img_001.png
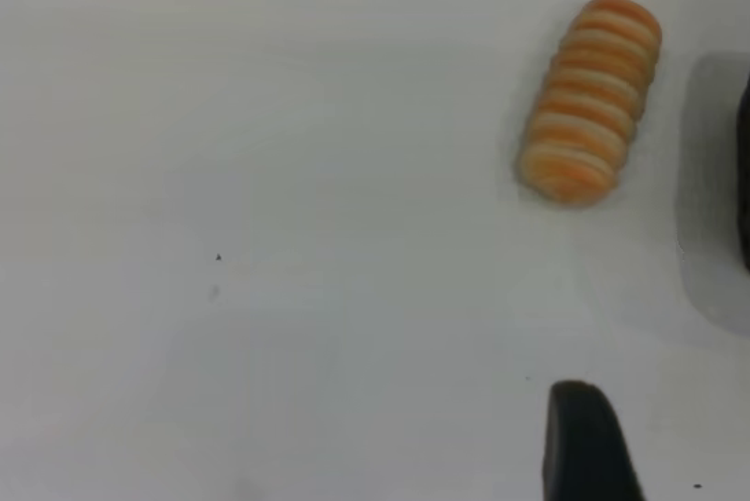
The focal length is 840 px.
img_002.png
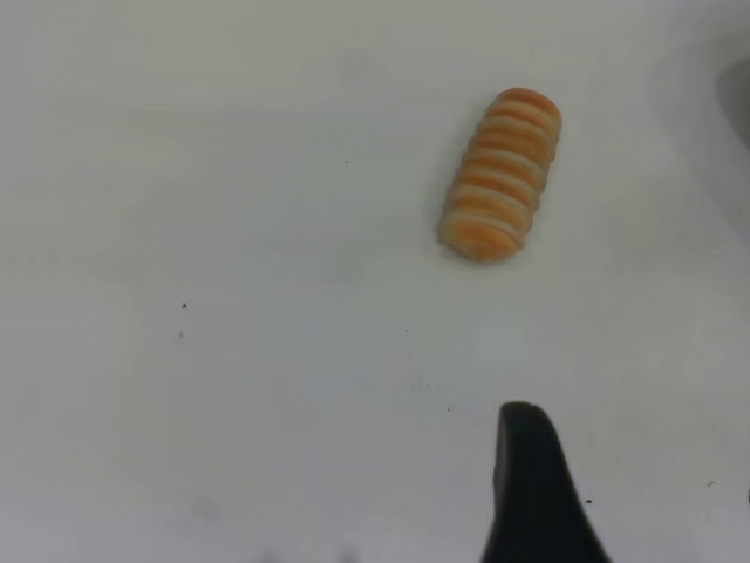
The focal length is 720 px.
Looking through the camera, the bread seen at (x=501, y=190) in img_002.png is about 51 centimetres away.
